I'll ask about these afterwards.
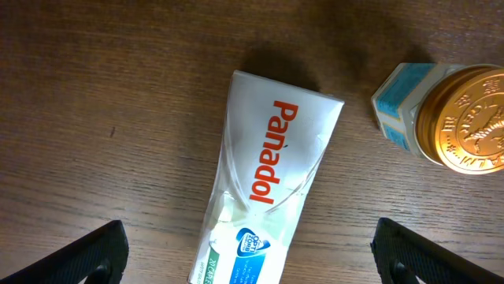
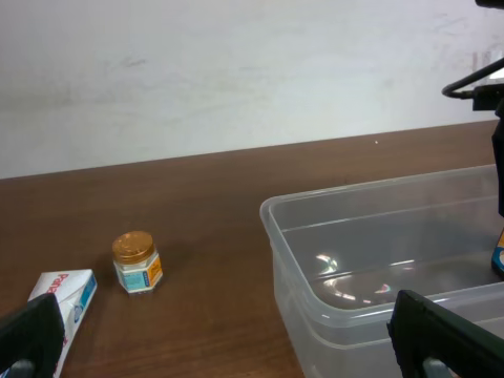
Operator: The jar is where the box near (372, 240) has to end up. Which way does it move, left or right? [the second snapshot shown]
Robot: left
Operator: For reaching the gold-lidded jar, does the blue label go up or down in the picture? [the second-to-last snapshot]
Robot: down
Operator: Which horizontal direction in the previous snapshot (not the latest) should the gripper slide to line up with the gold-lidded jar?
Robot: right
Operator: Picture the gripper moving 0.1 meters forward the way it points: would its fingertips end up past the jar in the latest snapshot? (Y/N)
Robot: N
